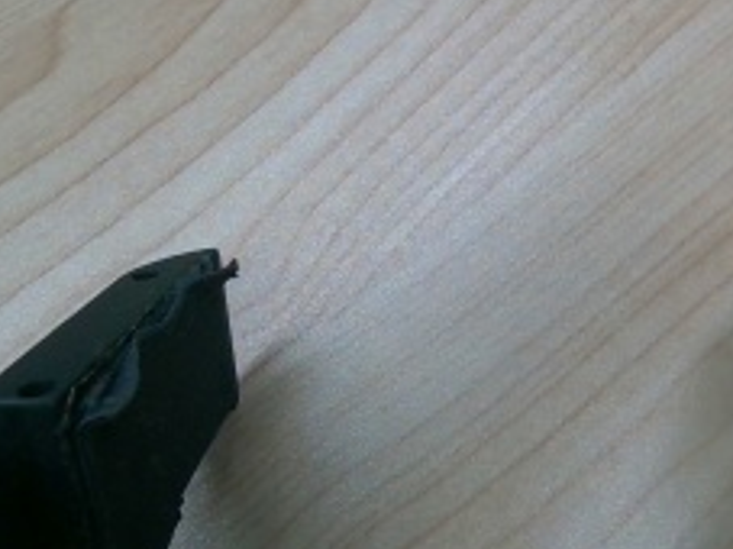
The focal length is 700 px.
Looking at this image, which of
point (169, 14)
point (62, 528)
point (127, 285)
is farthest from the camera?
point (169, 14)

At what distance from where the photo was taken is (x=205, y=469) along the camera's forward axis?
100 mm

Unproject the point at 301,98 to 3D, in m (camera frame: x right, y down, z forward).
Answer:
(-0.011, -0.031, 0.127)

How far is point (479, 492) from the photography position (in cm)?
9.3

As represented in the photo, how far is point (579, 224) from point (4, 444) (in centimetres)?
8.2

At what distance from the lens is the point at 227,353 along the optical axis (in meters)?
0.10

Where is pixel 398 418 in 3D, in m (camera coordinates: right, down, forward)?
(0.005, 0.020, 0.099)

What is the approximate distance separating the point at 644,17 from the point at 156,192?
9.3 cm

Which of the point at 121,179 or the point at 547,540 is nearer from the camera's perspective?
the point at 547,540

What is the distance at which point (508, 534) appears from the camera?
9.0 cm

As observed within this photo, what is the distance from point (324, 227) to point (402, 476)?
0.04 metres

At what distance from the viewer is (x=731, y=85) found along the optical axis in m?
0.12

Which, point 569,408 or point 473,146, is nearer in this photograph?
point 569,408

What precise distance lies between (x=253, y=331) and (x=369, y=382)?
2.0 cm

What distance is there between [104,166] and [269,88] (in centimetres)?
3.0

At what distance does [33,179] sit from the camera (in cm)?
12.5

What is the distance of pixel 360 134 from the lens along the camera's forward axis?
122 millimetres

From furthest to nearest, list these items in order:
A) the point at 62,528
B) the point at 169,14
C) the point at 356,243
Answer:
the point at 169,14 → the point at 356,243 → the point at 62,528

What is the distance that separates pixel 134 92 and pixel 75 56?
1.5cm

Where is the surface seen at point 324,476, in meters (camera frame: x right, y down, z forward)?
(-0.006, 0.028, 0.097)

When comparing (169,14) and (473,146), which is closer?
(473,146)

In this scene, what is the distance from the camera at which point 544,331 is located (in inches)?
4.02

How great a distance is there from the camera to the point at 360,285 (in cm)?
10.9
